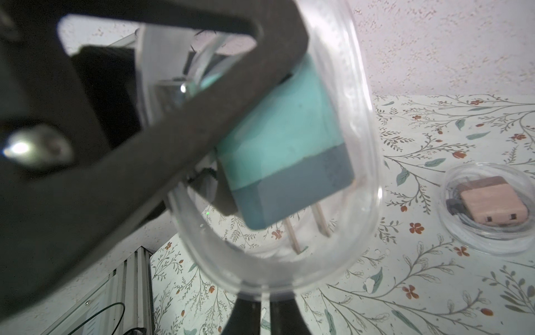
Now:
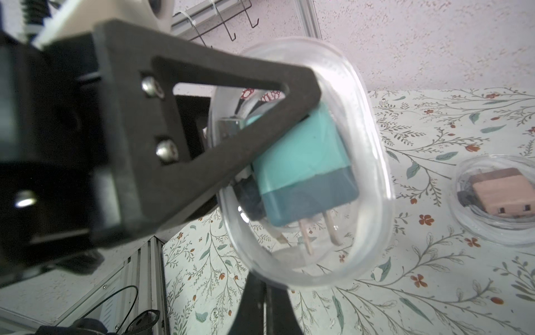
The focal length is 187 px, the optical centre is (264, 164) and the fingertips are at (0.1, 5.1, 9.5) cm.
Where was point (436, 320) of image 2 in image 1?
[428, 333]
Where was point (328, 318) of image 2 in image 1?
[320, 333]
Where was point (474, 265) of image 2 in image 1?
[464, 275]
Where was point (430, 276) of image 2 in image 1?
[421, 287]
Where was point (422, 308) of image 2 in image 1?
[413, 321]
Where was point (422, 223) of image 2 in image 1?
[412, 231]
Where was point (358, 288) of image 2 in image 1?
[350, 300]
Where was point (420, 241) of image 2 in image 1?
[411, 251]
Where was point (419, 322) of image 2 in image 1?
out of view
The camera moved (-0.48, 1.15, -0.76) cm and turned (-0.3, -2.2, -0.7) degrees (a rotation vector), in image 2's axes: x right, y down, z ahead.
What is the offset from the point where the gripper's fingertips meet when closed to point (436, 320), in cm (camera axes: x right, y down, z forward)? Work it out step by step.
In image 1: (428, 333)
Lens distortion: small
Without the rotation = (428, 333) rotated by (0.3, 2.2, 0.7) degrees = (438, 339)
Disparity in y = 339 - 320 = 19 px
Pixels from centre = 339 - 164 = 175 px
Depth = (focal length * move down - pixels from centre * move ahead) / disparity = (187 * 1.15 - 175 * (-0.76)) / 19 = (215.05 - (-133)) / 19 = 348.05 / 19 = 18.3 cm
Right of the camera ~ 16.8 cm
Down from the camera ~ 14.3 cm
From the fingertips = (right, down, depth) - fingertips = (16.8, 14.3, 18.3) - (0.1, 5.1, 9.5) = (16.7, 9.2, 8.8) cm
Between the fingers? no
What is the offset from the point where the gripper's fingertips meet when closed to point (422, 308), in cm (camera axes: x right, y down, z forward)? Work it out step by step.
In image 1: (413, 321)
Lens distortion: small
Without the rotation = (413, 321) rotated by (0.3, 2.2, 0.7) degrees = (422, 326)
Disparity in y = 326 - 308 = 18 px
Pixels from centre = 326 - 164 = 162 px
Depth = (focal length * move down - pixels from centre * move ahead) / disparity = (187 * 1.15 - 162 * (-0.76)) / 18 = (215.05 - (-123.12)) / 18 = 338.17 / 18 = 18.8 cm
Right of the camera ~ 15.8 cm
Down from the camera ~ 13.6 cm
From the fingertips = (right, down, depth) - fingertips = (15.8, 13.6, 18.8) - (0.1, 5.1, 9.5) = (15.7, 8.5, 9.3) cm
Between the fingers? no
